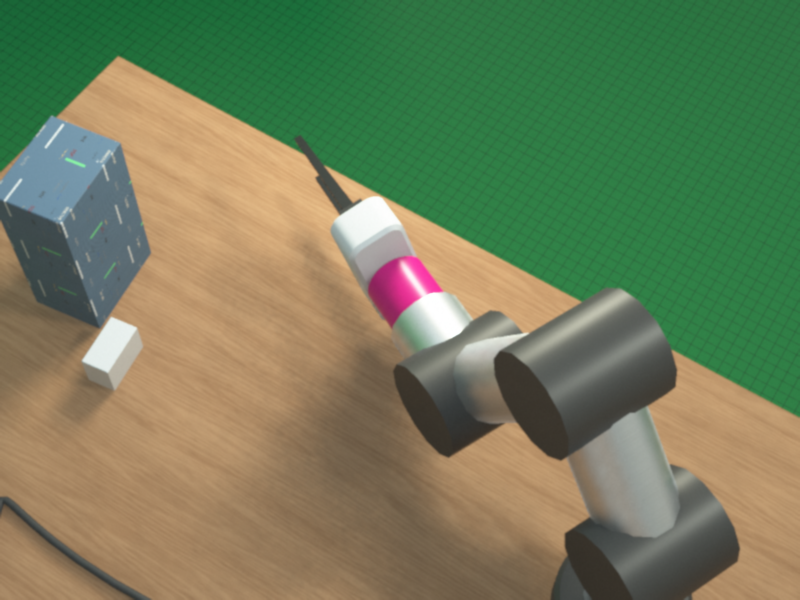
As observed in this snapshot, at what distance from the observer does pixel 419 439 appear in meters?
1.08

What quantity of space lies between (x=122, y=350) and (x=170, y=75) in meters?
1.24

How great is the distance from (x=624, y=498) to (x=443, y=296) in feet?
0.79

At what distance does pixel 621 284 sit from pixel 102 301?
43.21 inches

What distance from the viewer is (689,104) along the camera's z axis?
7.262 ft

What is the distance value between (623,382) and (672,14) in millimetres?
1672

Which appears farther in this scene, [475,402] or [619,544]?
[475,402]

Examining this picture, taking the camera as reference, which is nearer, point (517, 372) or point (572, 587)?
point (517, 372)

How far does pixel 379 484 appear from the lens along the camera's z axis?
1055 millimetres

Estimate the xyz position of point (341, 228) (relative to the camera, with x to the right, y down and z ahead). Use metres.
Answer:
(-0.047, -0.057, 1.008)

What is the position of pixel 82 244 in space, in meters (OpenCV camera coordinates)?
(-0.261, -0.046, 1.034)

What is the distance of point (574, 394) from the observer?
78.6 centimetres

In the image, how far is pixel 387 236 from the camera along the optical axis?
100.1 centimetres

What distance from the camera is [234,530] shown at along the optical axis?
1032mm

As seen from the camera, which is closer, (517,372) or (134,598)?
(517,372)

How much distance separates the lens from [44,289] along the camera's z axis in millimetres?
1109

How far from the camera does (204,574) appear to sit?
1013 mm
